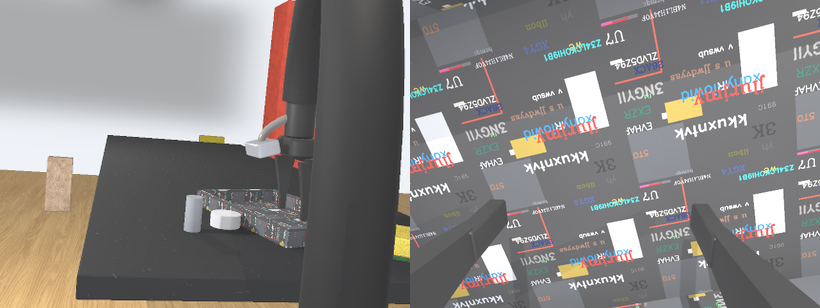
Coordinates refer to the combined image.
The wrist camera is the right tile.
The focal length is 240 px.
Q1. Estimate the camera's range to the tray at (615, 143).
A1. 11.7 cm or so.

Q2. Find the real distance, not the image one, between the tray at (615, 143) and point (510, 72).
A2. Straight line: 5.7 cm.

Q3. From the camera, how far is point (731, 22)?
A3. Maybe 10.0 cm.

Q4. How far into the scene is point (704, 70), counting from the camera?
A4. 10.5 cm from the camera.

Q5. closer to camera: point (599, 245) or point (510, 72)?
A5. Closer: point (510, 72)

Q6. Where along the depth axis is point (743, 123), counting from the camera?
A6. Estimated at 11.1 cm.

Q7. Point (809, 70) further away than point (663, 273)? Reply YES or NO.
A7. NO

